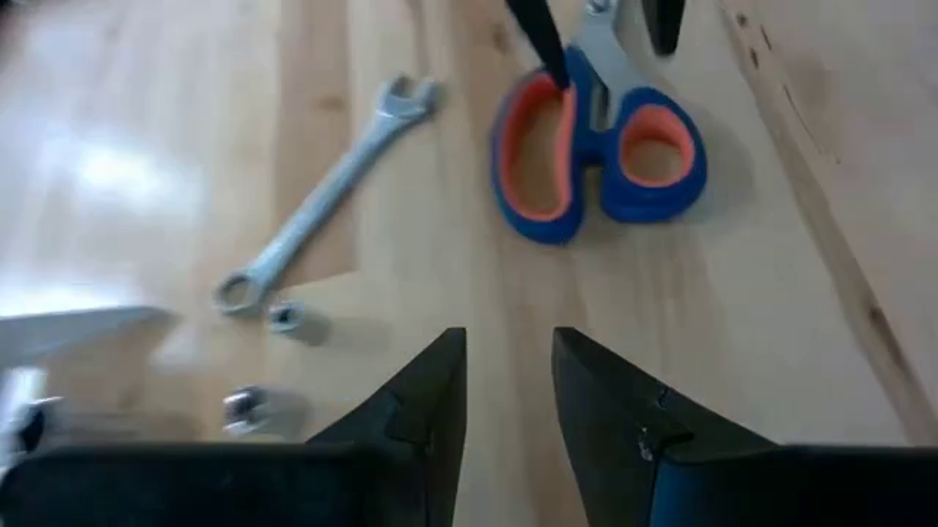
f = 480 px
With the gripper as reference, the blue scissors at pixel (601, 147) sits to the right.
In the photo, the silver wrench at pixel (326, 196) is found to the left of the gripper.
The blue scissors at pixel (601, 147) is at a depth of 7.1 inches.
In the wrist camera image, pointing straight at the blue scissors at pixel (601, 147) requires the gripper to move up.
